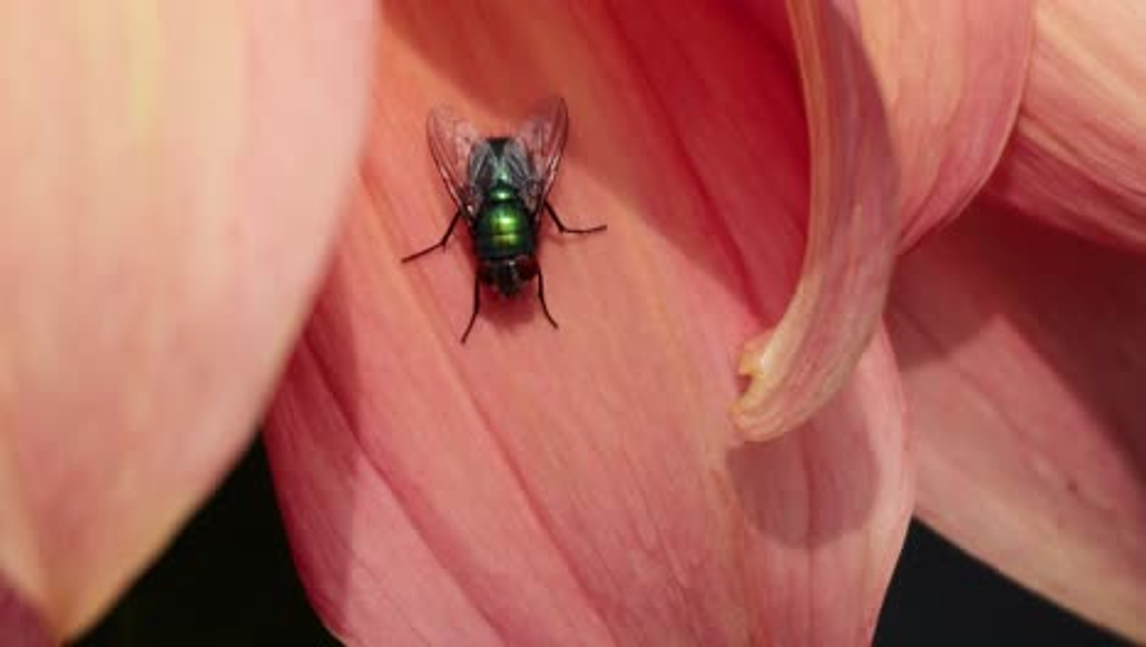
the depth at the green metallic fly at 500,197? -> 17 centimetres
